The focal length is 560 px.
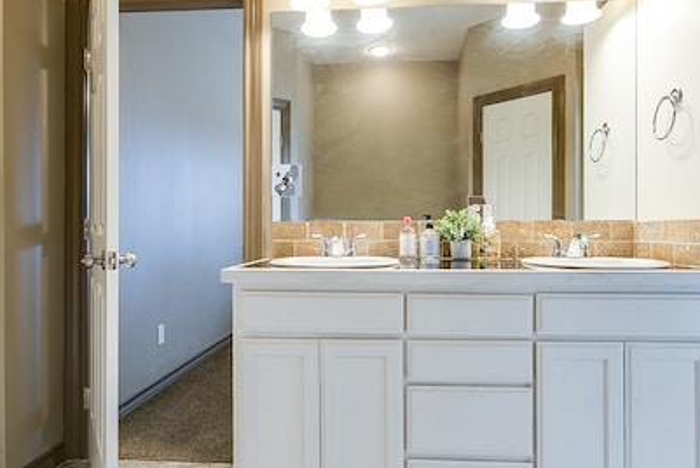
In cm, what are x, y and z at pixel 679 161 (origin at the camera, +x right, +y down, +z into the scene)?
(106, -23, 178)

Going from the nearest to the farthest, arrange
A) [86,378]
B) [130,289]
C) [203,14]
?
1. [86,378]
2. [130,289]
3. [203,14]

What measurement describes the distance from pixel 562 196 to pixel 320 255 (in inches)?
38.1

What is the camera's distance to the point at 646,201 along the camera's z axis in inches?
79.2

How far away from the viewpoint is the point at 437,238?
204 centimetres

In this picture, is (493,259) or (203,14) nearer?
(493,259)

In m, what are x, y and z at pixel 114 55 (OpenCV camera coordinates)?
(-0.71, -0.54, 1.68)

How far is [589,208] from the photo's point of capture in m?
2.13

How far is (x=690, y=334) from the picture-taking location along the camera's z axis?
1.54m

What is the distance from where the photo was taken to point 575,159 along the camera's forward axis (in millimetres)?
2145

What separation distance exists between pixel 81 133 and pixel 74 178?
0.61ft

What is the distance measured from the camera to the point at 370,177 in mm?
2230

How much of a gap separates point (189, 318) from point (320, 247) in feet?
5.96

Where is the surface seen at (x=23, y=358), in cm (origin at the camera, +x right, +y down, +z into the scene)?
(-120, 46, 207)

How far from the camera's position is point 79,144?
2.26 m

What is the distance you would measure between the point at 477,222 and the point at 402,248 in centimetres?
29

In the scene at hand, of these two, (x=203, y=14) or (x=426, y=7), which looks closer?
(x=426, y=7)

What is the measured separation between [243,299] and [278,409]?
13.3 inches

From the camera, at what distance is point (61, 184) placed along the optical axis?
2.26 meters

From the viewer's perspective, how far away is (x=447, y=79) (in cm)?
220

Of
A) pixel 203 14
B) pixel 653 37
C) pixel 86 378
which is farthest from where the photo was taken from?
pixel 203 14

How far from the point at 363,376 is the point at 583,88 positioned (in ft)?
4.60
